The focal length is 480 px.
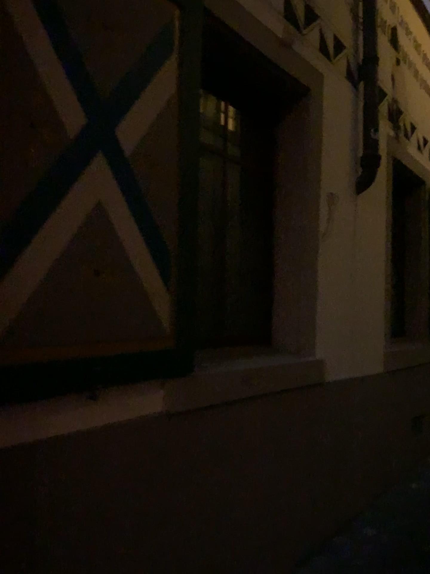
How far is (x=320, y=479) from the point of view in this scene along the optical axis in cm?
272

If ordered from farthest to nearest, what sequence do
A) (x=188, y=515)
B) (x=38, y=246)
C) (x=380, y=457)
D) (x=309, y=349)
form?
(x=380, y=457), (x=309, y=349), (x=188, y=515), (x=38, y=246)

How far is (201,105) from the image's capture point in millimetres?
2693

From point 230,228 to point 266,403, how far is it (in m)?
0.92

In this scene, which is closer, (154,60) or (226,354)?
(154,60)

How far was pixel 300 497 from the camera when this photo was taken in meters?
2.53

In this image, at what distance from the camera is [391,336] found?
4414mm

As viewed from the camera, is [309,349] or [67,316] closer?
[67,316]

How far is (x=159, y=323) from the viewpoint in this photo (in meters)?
1.73

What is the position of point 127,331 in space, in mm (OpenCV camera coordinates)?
(-290, 171, 1600)

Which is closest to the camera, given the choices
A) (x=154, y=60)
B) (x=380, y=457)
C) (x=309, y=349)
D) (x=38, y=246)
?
(x=38, y=246)

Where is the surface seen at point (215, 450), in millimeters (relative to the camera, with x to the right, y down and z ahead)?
(4, 701, 1973)

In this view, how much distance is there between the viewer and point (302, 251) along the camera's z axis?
2.71 meters

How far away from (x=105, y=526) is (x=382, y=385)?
260 centimetres

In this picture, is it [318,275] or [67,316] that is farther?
[318,275]

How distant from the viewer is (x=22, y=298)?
1295 millimetres

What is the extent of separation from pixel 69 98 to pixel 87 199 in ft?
0.97

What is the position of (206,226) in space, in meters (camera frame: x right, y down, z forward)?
(-0.04, -0.27, 2.35)

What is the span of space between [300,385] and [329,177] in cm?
129

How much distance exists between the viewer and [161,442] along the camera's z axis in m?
1.73

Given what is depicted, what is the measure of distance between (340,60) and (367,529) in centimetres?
289

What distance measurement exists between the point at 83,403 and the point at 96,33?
1.16 m

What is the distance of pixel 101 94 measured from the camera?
4.96ft
